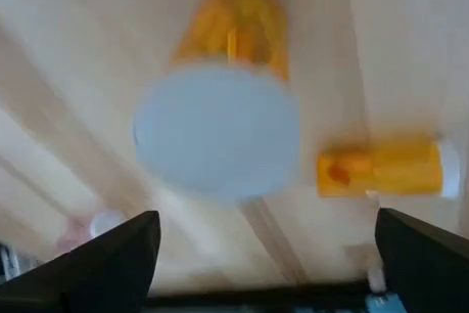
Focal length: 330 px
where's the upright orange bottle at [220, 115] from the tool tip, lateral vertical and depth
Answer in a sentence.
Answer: Go 0.6 inches to the left, 1.6 inches up and 0.8 inches back.
